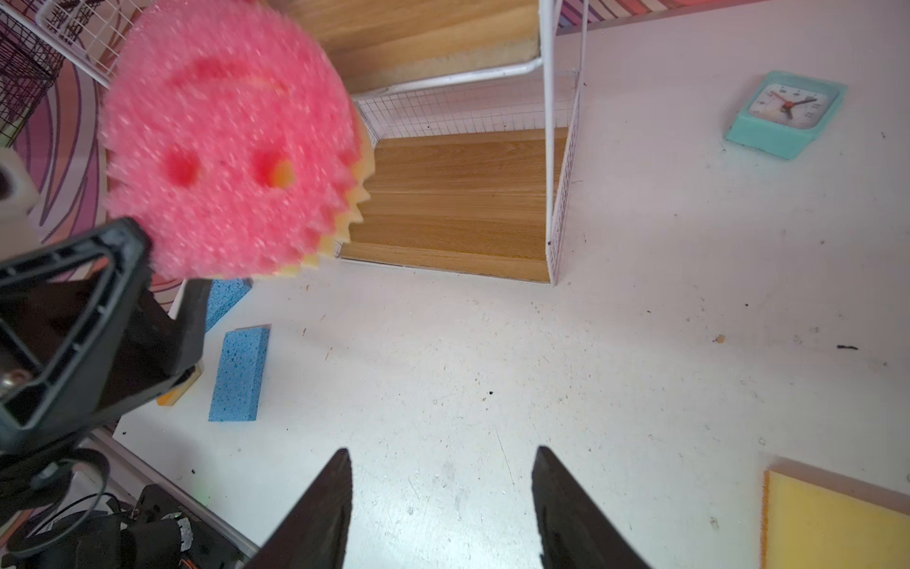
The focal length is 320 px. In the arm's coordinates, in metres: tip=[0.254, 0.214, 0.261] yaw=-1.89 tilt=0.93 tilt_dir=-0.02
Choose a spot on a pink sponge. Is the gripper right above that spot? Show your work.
Pink sponge: at (229, 117)
Where the gripper would land: (527, 439)
Gap right in the image ≈ -0.067 m
Gap up in the image ≈ 0.114 m
Image right, in the arm's axes = (cos(yaw), sin(yaw)) = (cos(-1.89), sin(-1.89)) = (-0.314, -0.949)
Image up, in the arm's axes = (-sin(yaw), cos(yaw)) = (0.949, -0.314)
Move = gap right × image right + gap up × image up = -0.067 × (-0.314, -0.949) + 0.114 × (0.949, -0.314) = (0.129, 0.028) m
New position = tip + move = (0.254, 0.214) + (0.129, 0.028) = (0.383, 0.242) m
Length of the move = √(0.129² + 0.028²) = 0.132 m
Lined up (within 0.02 m)? 0.132 ≥ 0.02, so no
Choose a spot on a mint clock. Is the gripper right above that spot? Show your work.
Mint clock: at (785, 117)
Where the gripper would land: (527, 439)
Gap right in the image ≈ 0.262 m
Gap up in the image ≈ 0.251 m
Image right, in the arm's axes = (cos(yaw), sin(yaw)) = (cos(-1.89), sin(-1.89)) = (-0.314, -0.949)
Image up, in the arm's axes = (-sin(yaw), cos(yaw)) = (0.949, -0.314)
Move = gap right × image right + gap up × image up = 0.262 × (-0.314, -0.949) + 0.251 × (0.949, -0.314) = (0.156, -0.327) m
New position = tip + move = (0.254, 0.214) + (0.156, -0.327) = (0.410, -0.113) m
Length of the move = √(0.156² + (-0.327)²) = 0.362 m
Lined up (within 0.02 m)? 0.362 ≥ 0.02, so no
